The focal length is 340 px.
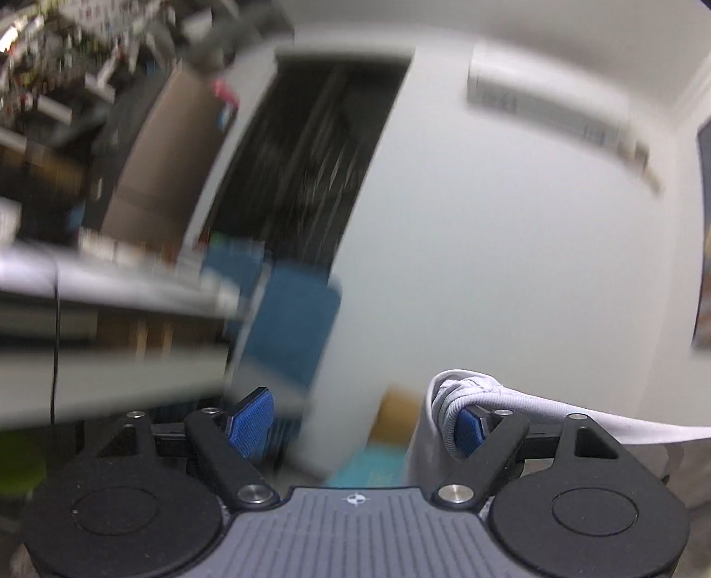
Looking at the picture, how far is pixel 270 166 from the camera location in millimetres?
1885

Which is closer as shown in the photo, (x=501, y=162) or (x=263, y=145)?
(x=501, y=162)

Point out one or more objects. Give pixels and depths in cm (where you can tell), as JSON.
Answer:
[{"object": "white ribbed garment", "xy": [469, 396]}, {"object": "dark doorway", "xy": [309, 152], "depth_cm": 182.9}]

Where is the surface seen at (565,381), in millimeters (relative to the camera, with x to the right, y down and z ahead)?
(890, 378, 1208)

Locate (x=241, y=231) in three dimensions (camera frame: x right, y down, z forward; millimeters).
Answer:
(-646, -336, 1860)

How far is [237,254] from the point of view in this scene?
167.1 cm

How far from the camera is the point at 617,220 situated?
48.16 inches

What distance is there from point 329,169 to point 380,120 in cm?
40.2

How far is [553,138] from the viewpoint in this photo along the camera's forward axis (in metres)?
1.360

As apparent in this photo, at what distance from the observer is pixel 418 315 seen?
1431 mm

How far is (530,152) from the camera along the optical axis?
1386 mm

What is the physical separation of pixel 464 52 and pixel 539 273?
1.338m

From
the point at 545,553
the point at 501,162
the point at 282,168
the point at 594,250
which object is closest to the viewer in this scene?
the point at 545,553

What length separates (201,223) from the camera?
191.1 centimetres

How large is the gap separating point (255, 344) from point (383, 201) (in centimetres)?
89.4

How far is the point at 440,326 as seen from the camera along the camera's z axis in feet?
4.583

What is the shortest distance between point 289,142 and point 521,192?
131.9 centimetres

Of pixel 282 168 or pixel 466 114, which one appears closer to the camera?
pixel 466 114
